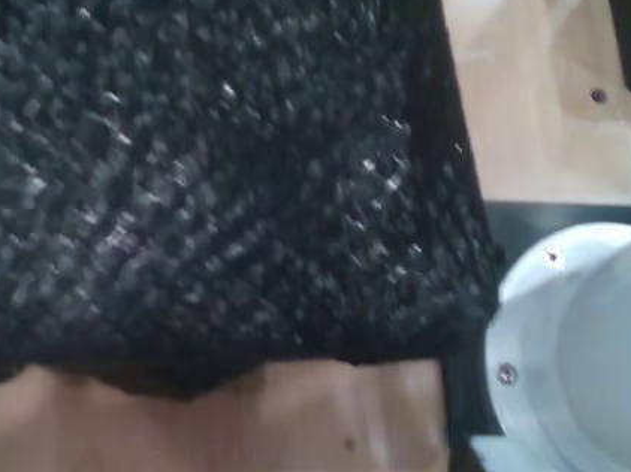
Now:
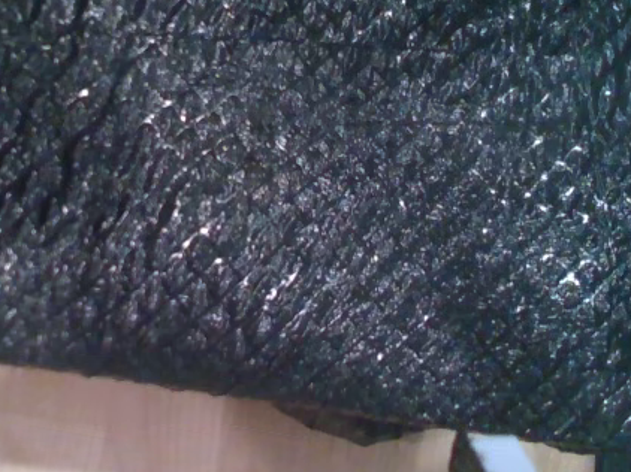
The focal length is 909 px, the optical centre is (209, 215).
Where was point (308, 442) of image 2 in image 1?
[148, 411]
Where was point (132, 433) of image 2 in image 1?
out of view
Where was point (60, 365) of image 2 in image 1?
out of view
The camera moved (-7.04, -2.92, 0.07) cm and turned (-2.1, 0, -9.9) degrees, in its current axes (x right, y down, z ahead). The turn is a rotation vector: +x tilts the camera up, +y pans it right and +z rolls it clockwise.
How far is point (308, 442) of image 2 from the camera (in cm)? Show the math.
In image 1: (148, 411)
Lens distortion: small
Corrected for the turn = (148, 411) rotated by (2.1, 0, 9.9) degrees = (119, 363)
Parallax in x = 119 - 308 = -189 px
Pixels from centre = 119 - 209 = -90 px
Depth = (focal length * move right - pixels from centre * move ahead) / parallax = (909 * (-7.04) - (-90) * 0.07) / (-189) = (-6399.36 - (-6.3)) / (-189) = -6393.06 / (-189) = 33.8 cm
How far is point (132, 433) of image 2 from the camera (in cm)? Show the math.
In image 1: out of view, so can't triangulate
Depth ~ 32.7 cm
